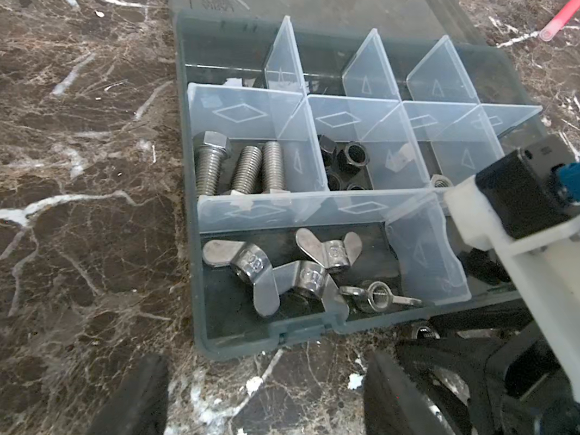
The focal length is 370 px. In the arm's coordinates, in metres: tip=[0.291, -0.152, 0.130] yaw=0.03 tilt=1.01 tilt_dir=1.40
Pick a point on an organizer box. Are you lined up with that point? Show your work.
Organizer box: at (256, 342)
Where the gripper would land, going straight down: (194, 383)
Error right in the picture ≈ 0.020 m
Error up in the picture ≈ 0.014 m
Picture right, in the arm's axes = (cos(yaw), sin(yaw)) = (cos(0.03), sin(0.03)) = (1.000, 0.030)
Picture up, in the arm's axes = (-sin(yaw), cos(yaw)) = (-0.030, 1.000)
Move = error right × picture right + error up × picture up = 0.020 × (1.000, 0.030) + 0.014 × (-0.030, 1.000) = (0.020, 0.015) m
Target = tip + move = (0.291, -0.152) + (0.020, 0.015) = (0.311, -0.137) m
Length of the move = √(0.020² + 0.015²) = 0.025 m
Lined up (within 0.02 m)? 0.025 ≥ 0.02, so no
